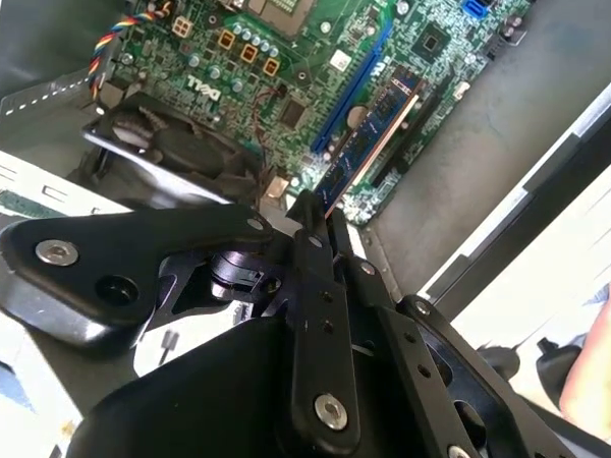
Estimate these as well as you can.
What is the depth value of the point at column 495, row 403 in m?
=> about 0.090 m
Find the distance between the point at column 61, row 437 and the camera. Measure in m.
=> about 0.060 m
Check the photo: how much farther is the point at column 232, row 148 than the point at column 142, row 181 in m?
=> about 0.073 m
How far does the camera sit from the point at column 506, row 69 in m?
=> about 0.293 m
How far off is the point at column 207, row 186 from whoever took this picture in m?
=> about 0.205 m
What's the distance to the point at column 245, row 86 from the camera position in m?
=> about 0.310 m
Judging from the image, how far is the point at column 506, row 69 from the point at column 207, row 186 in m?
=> about 0.234 m
